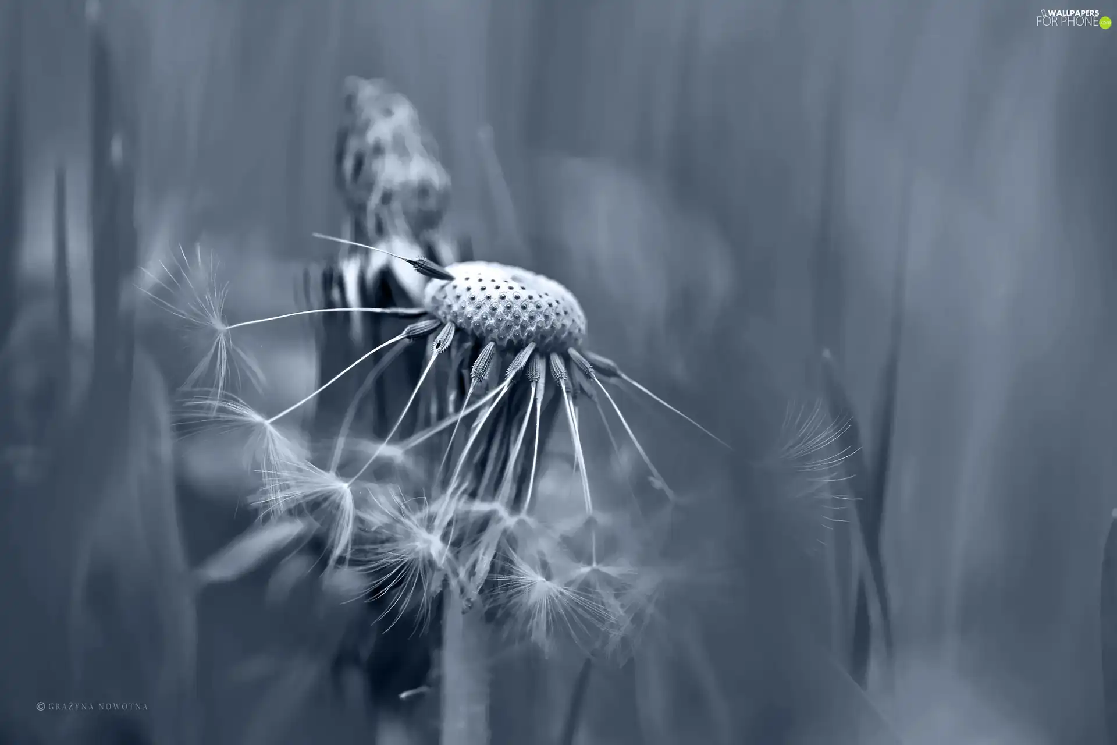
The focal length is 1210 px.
depth reading for the spiky textured dome (cm): 9
real length of the spiky textured dome (cm): 1
the dandelion seed at (201, 317) z distance from camera (cm): 9
the curved seed bristle at (415, 262) tip-to-tip length (cm): 1
